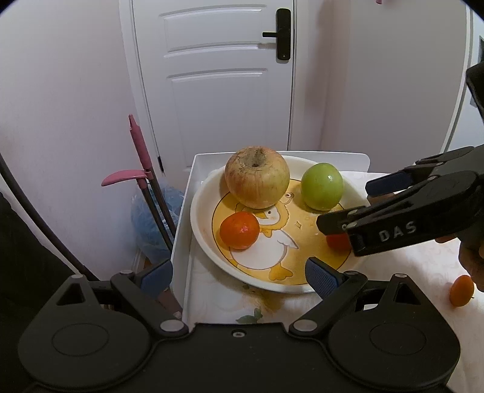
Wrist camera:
The camera defines the axes x right, y up, z forward. What's the position of the tangerine relative to it in mm?
Answer:
(0, -18, 211)
